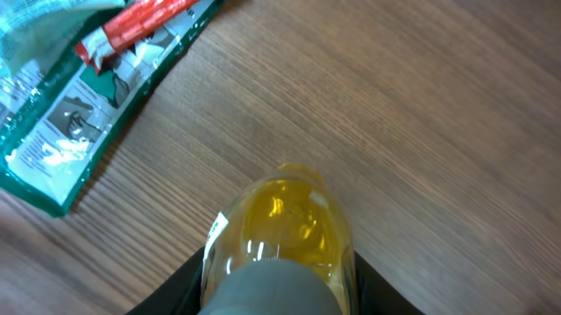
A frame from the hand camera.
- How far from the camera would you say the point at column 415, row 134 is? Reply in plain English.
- About 25.6 cm from the camera.
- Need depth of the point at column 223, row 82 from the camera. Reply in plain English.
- 26.0 cm, roughly.
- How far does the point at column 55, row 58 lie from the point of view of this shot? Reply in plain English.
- Looks like 25.3 cm.
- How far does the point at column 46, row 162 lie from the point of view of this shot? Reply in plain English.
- Around 25.5 cm.
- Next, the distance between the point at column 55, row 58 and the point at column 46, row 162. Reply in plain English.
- They're about 9.5 cm apart.
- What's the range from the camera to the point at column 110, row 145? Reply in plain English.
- It's about 26.6 cm away.
